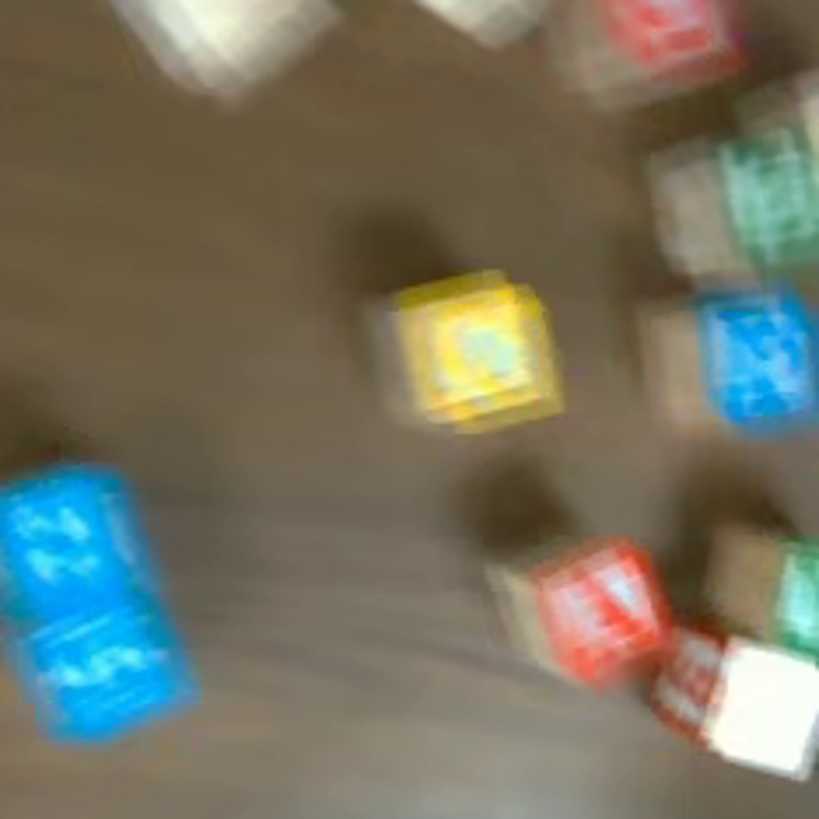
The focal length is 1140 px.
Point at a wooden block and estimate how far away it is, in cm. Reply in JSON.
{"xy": [575, 586], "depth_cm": 29.8}
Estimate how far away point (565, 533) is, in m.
0.327
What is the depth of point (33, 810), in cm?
30.0
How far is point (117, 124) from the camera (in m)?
0.290
